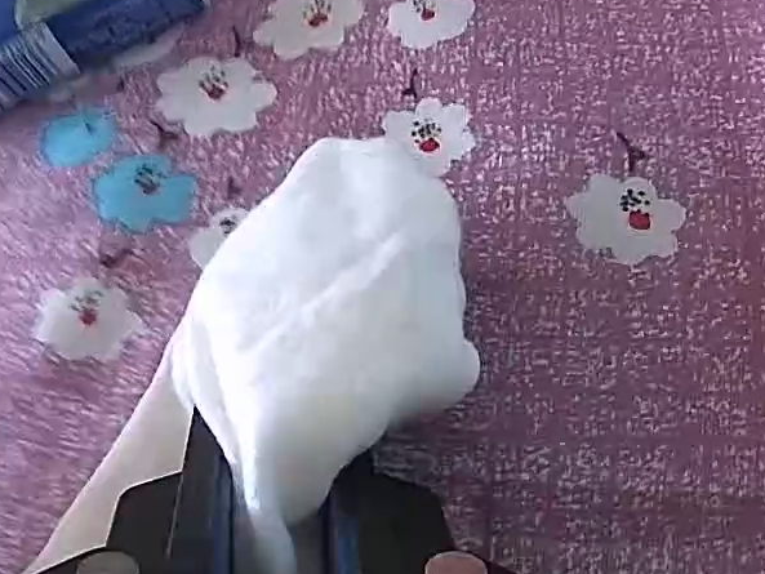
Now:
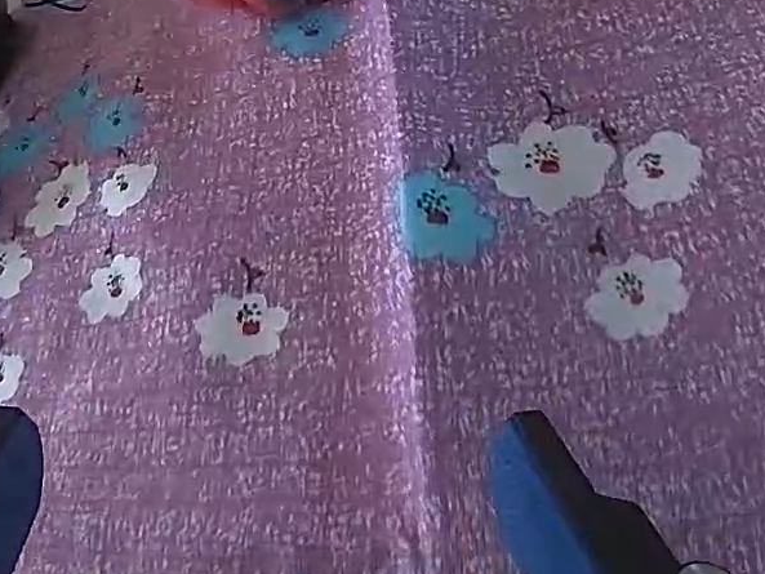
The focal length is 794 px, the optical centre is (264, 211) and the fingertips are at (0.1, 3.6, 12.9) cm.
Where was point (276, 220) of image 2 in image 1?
[652, 95]
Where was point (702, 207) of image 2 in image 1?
out of view
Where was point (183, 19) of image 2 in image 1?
out of view
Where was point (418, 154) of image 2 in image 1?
out of view
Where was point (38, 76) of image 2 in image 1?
out of view
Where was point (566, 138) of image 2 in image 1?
out of view
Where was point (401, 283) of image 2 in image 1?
out of view
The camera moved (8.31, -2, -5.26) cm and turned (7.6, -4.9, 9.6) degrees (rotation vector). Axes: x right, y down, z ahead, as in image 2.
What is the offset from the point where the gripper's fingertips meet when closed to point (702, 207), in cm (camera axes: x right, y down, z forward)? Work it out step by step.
Same point in image 1: out of view, so can't triangulate
Depth by eye ~ 14.3 cm
Right of the camera ~ 8.9 cm
Down from the camera ~ -0.1 cm
From the fingertips = (right, down, depth) - fingertips = (8.9, -0.1, 14.3) - (0.1, 3.6, 12.9) = (8.8, -3.7, 1.4) cm
Would the fingertips close on that exact spot? no
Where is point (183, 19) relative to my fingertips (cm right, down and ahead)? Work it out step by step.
Same point in image 1: out of view, so can't triangulate
Depth by eye ~ 25.4 cm
Right of the camera ~ -2.6 cm
Down from the camera ~ -6.3 cm
From the fingertips = (right, down, depth) - fingertips = (-2.6, -6.3, 25.4) - (0.1, 3.6, 12.9) = (-2.7, -9.9, 12.5) cm
Would the fingertips close on that exact spot? no
